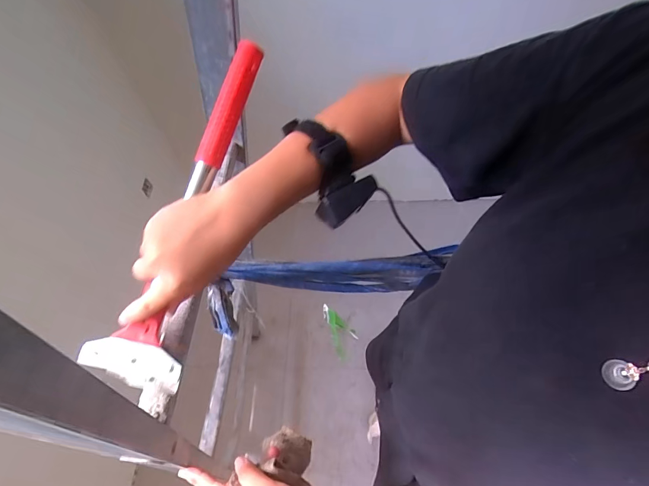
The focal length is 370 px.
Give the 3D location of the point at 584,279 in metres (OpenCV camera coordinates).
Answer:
(0.147, 0.021, 0.211)

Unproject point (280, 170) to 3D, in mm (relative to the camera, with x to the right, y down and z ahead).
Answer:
(-42, -69, 354)

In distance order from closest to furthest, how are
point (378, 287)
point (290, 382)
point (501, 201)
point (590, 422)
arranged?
point (590, 422), point (501, 201), point (378, 287), point (290, 382)

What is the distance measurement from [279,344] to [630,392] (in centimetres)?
147.8

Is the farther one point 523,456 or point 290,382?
point 290,382

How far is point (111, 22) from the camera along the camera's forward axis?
475 mm

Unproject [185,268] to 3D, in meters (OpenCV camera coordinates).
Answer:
(-0.118, 0.022, 0.319)

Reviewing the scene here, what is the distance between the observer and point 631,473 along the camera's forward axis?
0.174 m

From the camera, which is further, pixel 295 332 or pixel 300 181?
pixel 295 332

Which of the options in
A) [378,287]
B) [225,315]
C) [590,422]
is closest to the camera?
[590,422]

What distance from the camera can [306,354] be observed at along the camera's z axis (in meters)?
1.582

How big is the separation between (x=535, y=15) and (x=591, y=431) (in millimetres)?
360

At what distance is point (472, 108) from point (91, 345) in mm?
416

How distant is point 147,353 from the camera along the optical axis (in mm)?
358

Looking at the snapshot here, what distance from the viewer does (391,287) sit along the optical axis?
1.755 ft

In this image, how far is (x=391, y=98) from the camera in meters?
0.404

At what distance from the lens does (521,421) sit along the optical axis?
21.6cm

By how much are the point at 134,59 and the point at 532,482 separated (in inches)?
25.00

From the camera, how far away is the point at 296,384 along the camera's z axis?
5.070 ft

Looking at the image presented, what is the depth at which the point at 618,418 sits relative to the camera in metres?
0.185

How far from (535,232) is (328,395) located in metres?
1.351

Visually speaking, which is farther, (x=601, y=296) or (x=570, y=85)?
(x=570, y=85)

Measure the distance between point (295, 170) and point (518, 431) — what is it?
0.266 metres
